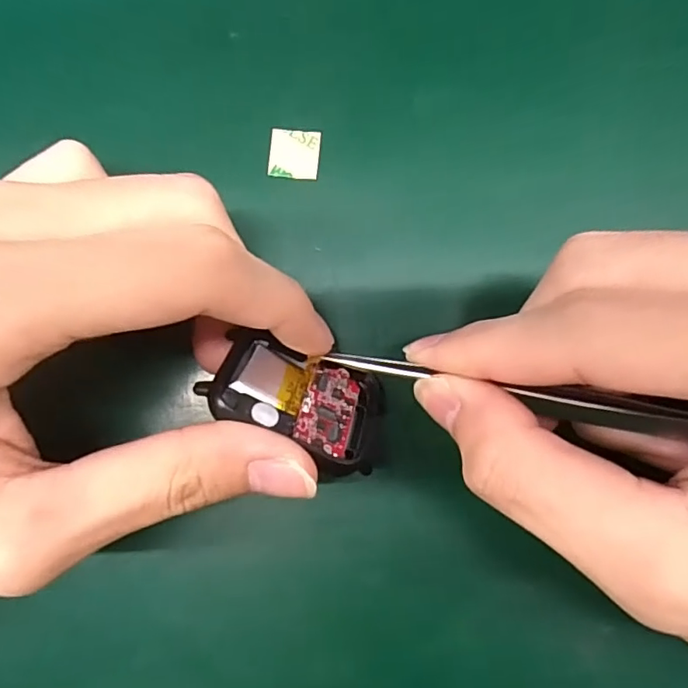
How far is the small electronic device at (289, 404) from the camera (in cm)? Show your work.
Opposite edges: (220, 365), (377, 454)
True size ≈ 4.9 cm
Size in pixels = sqrt((377 - 220)^2 + (454 - 365)^2) = 180 px
Focal length ≈ 540 px
Distance = focal length * true size / size in pixels = 540 * 4.9 / 180 = 14.7 cm
